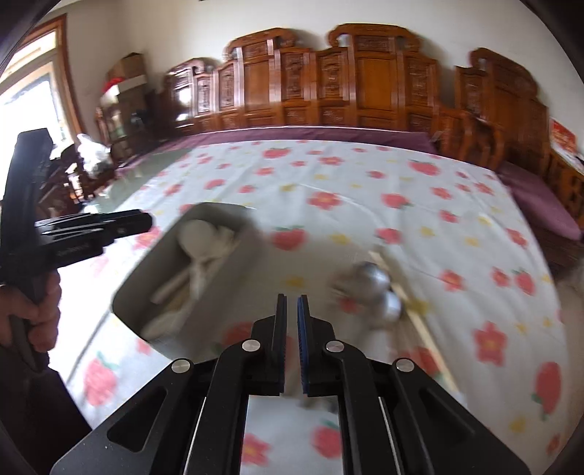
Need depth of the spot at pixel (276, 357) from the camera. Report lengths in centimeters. 7.9 centimeters.
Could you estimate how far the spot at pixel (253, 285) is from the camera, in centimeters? 26.9 centimeters.
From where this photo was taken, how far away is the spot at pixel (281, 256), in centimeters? 29.7 centimeters.
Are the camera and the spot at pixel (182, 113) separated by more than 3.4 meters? No.
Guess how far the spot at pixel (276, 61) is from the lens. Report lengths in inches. 39.9 inches.
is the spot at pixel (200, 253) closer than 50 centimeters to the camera Yes.
